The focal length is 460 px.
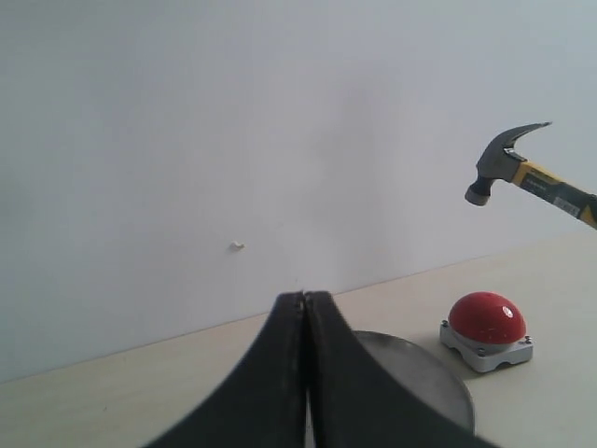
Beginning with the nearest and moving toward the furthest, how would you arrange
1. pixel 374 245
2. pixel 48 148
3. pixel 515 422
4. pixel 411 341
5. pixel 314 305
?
pixel 314 305 < pixel 515 422 < pixel 48 148 < pixel 411 341 < pixel 374 245

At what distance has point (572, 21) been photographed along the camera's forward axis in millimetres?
752

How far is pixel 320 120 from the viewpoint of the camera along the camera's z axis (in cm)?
66.1

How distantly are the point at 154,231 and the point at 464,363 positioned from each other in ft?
1.436

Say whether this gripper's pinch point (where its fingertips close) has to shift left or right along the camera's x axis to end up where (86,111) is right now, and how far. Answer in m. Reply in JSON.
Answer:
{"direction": "left", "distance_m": 0.256}

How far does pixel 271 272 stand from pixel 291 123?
0.230m

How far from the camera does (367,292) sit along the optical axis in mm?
756

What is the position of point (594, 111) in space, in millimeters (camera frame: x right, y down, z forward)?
(531, -164, 828)

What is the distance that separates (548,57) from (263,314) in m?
0.621

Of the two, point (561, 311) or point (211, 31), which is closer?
point (211, 31)

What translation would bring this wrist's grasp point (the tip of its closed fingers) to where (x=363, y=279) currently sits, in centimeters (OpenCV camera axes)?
(11.0, 9.6, 65.2)

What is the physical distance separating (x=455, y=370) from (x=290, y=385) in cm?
55.5

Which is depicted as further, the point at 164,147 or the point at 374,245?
the point at 374,245

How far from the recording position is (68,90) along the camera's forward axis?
54.6cm

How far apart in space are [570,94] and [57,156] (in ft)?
2.645

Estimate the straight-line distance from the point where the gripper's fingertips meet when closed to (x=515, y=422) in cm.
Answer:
47.5

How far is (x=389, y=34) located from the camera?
655mm

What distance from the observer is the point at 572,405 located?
1.644 feet

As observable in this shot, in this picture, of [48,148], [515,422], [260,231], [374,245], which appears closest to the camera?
[515,422]

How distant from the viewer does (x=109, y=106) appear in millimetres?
566

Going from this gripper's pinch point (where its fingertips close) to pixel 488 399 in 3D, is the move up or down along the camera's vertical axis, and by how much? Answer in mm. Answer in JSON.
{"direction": "down", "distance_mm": 188}

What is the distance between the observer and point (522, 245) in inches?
34.25

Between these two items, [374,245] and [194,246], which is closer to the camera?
[194,246]

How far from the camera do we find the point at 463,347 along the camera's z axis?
0.573m

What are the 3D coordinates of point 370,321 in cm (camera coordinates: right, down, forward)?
(10.9, 17.4, 67.9)

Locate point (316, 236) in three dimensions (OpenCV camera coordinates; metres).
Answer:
(0.031, 0.052, 0.717)

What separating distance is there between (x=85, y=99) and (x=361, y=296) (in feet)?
1.615
